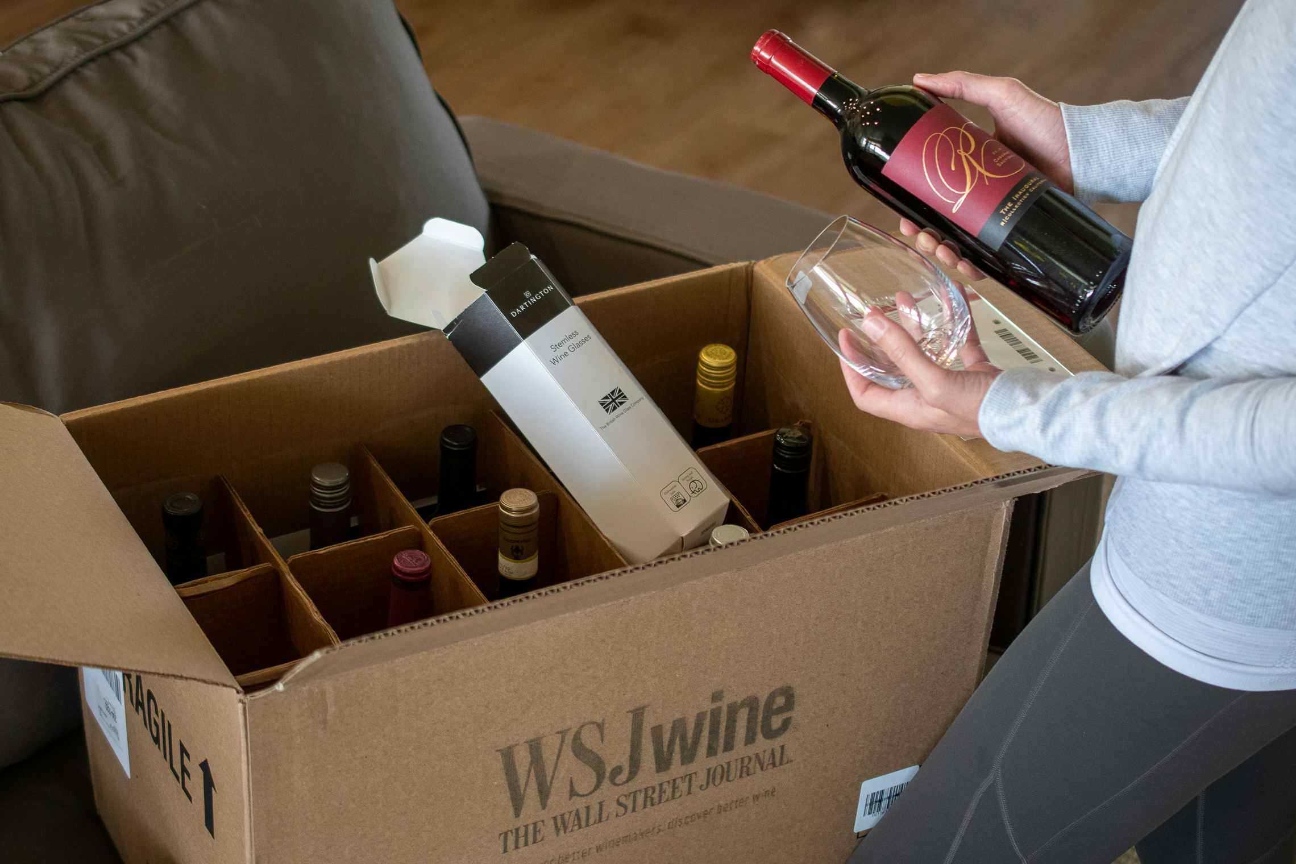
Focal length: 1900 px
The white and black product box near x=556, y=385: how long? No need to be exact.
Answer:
~0.3m
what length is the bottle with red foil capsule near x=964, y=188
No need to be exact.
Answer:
~0.3m
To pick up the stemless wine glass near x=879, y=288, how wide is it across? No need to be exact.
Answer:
~0.1m
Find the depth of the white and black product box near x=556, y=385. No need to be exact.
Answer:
~1.3m
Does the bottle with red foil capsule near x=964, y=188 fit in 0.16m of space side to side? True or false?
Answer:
True
